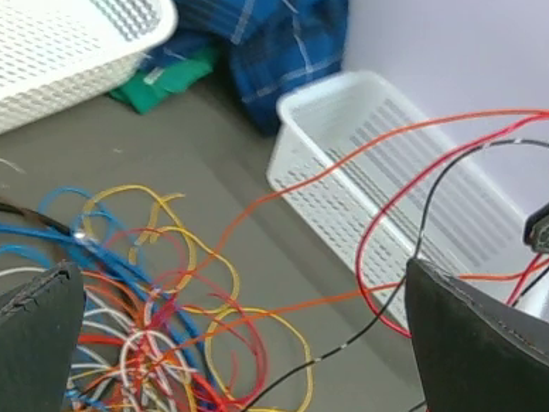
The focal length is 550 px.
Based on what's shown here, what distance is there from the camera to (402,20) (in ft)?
2.45

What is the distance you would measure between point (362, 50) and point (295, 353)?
455mm

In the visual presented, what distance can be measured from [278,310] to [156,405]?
0.17 meters

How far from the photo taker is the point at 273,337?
0.53 m

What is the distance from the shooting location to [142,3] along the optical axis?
1.902ft

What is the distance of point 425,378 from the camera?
13.5 centimetres

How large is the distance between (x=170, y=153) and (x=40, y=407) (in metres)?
0.51

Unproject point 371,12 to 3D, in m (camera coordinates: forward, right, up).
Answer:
(0.764, 0.132, 0.266)

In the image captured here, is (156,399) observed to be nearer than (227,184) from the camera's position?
Yes

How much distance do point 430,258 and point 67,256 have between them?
0.48 meters

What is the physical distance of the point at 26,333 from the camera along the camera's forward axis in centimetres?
10.8

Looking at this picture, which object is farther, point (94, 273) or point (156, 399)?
point (94, 273)

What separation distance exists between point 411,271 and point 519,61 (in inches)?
24.79

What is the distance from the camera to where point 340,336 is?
574mm

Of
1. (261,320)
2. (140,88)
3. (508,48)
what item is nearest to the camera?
(261,320)

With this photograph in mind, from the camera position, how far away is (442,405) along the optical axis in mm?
124

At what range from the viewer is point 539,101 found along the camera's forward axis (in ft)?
2.26

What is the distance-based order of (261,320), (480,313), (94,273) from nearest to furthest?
(480,313), (94,273), (261,320)

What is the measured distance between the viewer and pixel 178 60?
618 millimetres

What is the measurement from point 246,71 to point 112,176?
0.753 feet

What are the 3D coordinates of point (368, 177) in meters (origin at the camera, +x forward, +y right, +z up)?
(0.792, 0.132, 0.040)

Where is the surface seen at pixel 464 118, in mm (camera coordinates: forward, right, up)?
(734, 246, 114)
